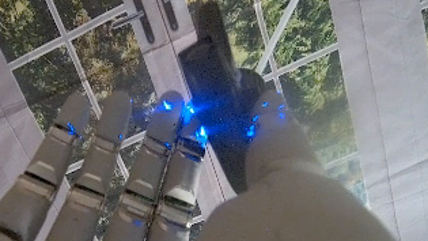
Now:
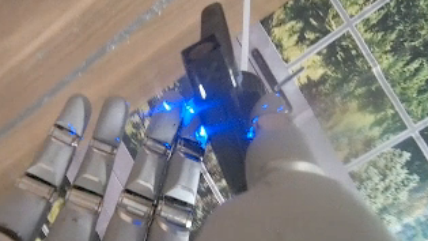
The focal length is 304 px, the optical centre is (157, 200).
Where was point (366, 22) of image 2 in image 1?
out of view
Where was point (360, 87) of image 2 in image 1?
[241, 21]
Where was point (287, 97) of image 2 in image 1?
[175, 13]
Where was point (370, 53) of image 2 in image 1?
out of view
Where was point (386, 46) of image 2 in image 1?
out of view
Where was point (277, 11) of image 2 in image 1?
out of view
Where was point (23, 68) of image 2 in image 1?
out of view
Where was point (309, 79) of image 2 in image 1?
out of view
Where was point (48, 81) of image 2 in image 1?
out of view
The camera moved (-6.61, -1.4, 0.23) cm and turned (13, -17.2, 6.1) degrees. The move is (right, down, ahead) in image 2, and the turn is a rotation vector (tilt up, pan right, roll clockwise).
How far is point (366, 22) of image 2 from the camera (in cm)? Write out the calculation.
In image 1: out of view, so can't triangulate
Depth by eye ≈ 50.7 cm
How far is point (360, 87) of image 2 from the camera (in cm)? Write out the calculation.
In image 1: (241, 21)
Lens distortion: small, but non-square pixels can throw off triangulation
Depth by eye ≈ 51.8 cm
